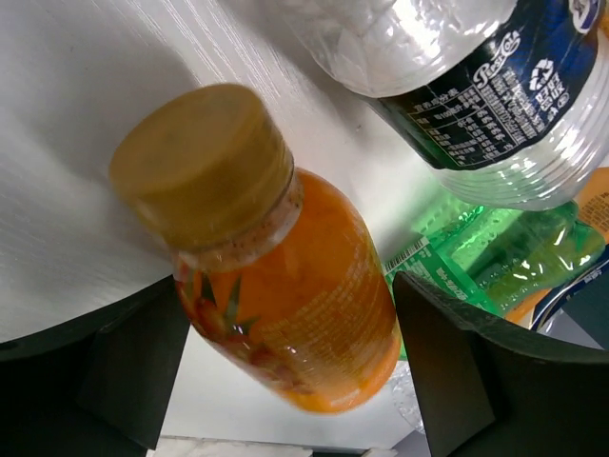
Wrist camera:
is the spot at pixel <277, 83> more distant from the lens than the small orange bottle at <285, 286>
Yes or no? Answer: Yes.
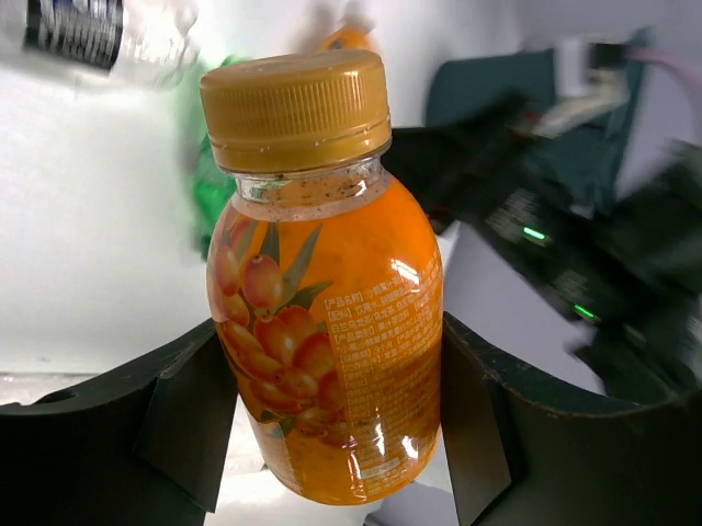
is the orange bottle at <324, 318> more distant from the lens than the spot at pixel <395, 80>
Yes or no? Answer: No.
